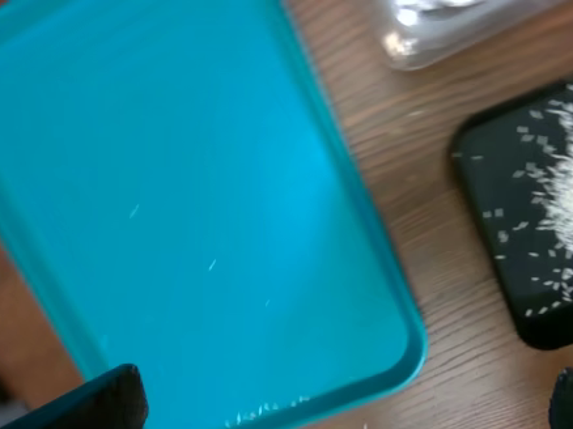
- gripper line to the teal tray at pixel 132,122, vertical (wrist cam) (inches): up by 0.4
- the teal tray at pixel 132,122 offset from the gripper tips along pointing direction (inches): 11.2
